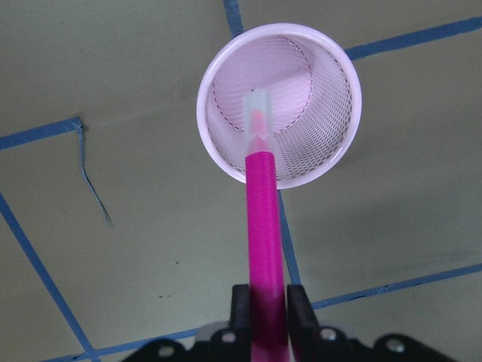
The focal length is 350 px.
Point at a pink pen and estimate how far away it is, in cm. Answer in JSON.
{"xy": [266, 284], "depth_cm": 14.3}
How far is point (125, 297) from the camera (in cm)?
36.2
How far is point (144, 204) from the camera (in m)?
0.32
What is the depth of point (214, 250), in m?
0.34
